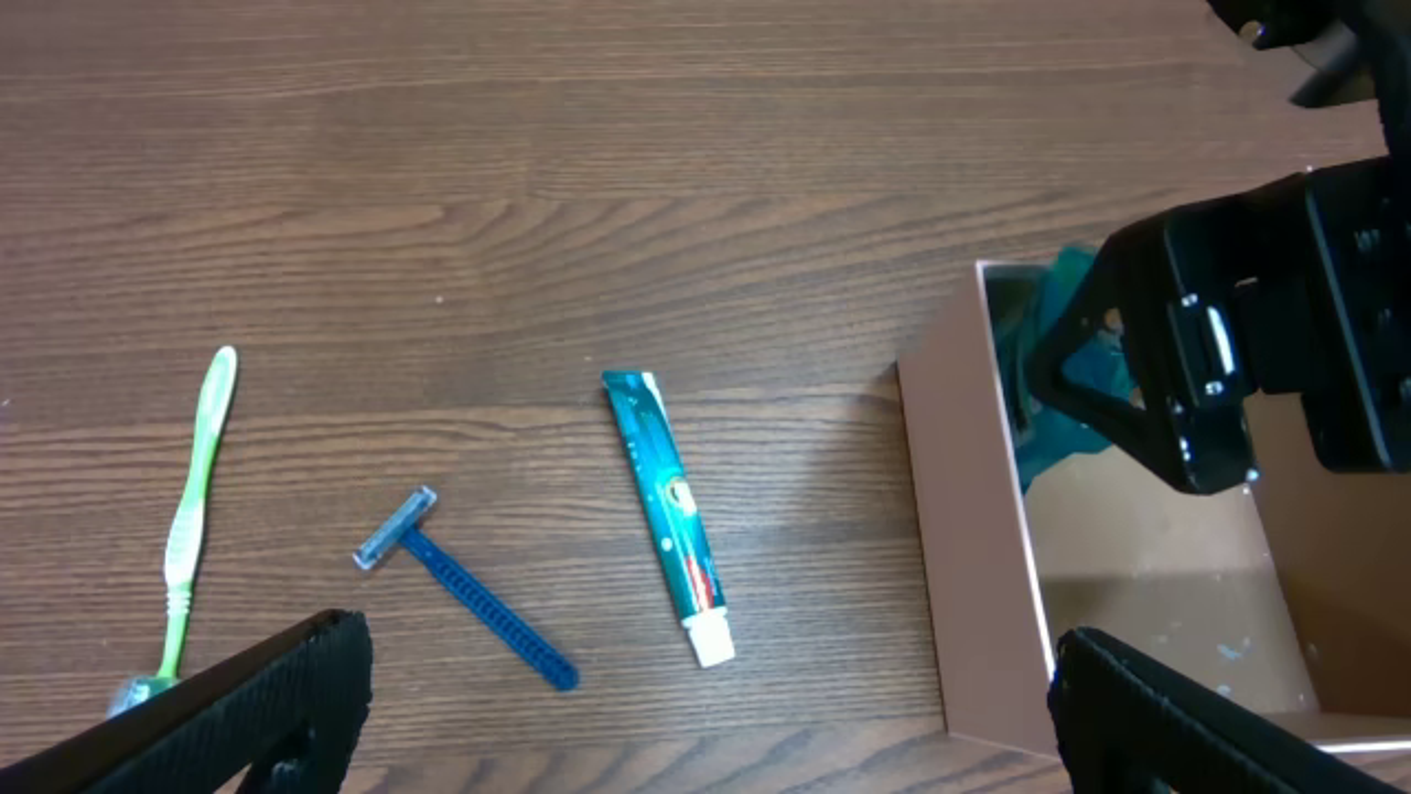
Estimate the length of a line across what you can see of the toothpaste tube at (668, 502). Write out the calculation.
True size ≈ 14.4 cm
Opposite edges: (627, 370), (718, 663)
Size in the image = √((718 - 627)² + (663 - 370)²) = 307 px
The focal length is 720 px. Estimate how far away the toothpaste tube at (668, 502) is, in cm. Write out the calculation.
Depth = focal length · true size / size in the image = 720 · 14.4 / 307 = 33.8 cm
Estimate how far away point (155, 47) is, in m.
0.424
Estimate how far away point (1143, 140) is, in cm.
45.2
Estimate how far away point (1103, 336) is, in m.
0.235
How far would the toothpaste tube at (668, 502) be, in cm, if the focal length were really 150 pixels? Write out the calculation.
Depth = focal length · true size / size in the image = 150 · 14.4 / 307 = 7.0 cm
